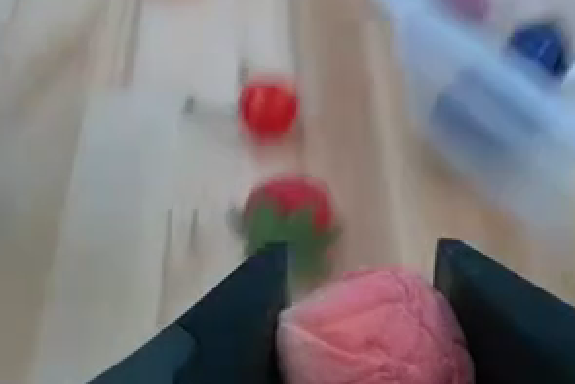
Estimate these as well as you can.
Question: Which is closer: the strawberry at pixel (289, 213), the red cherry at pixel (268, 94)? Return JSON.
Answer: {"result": "strawberry"}

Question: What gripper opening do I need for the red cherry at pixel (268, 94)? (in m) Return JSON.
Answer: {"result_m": 0.024}

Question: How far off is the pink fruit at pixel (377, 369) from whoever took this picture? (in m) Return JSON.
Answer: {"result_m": 0.083}

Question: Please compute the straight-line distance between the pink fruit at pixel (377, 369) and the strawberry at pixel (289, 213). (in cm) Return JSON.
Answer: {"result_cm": 12.6}

